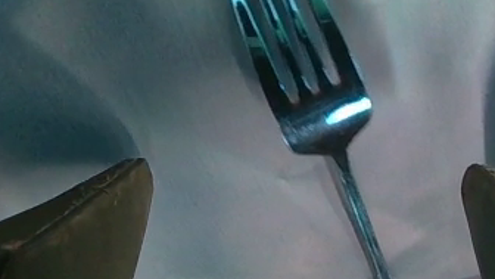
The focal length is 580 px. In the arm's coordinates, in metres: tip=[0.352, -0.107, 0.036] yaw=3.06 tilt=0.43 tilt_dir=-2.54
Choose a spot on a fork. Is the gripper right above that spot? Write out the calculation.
Fork: pixel (320, 111)
Where the gripper would land: (296, 157)
Gap right in the image ≈ 0.006 m
Gap up in the image ≈ 0.014 m
Image right, in the arm's axes = (cos(yaw), sin(yaw)) = (cos(3.06), sin(3.06)) = (-0.997, 0.082)
Image up, in the arm's axes = (-sin(yaw), cos(yaw)) = (-0.082, -0.997)
Move = gap right × image right + gap up × image up = 0.006 × (-0.997, 0.082) + 0.014 × (-0.082, -0.997) = (-0.007, -0.013) m
Goal = tip + move = (0.352, -0.107) + (-0.007, -0.013) = (0.345, -0.120) m
Length of the move = √((-0.007)² + (-0.013)²) = 0.015 m
Lined up (within 0.02 m)? 0.015 < 0.02, so yes
